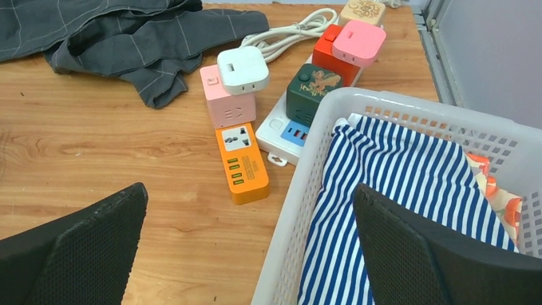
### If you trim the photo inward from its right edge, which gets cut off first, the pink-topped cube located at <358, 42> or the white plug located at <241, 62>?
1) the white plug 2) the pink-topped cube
2

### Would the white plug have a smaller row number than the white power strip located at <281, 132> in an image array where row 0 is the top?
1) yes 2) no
1

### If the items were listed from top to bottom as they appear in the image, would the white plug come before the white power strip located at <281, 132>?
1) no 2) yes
2

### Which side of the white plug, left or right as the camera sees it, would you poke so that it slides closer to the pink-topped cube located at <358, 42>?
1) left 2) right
1

